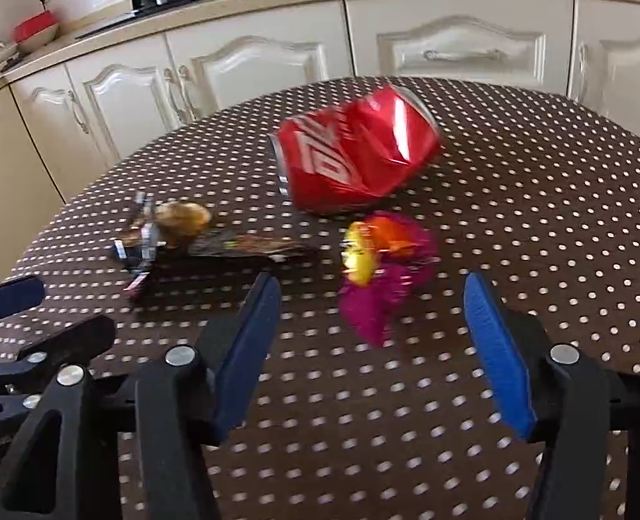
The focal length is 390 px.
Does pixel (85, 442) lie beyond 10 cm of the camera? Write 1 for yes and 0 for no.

0

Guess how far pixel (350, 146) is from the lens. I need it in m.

The camera is 0.233 m from pixel (350, 146).

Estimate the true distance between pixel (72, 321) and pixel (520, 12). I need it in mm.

About 711 mm, straight-line.

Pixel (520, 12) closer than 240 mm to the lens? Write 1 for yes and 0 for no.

0

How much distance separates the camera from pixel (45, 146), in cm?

Maybe 112.0 cm.

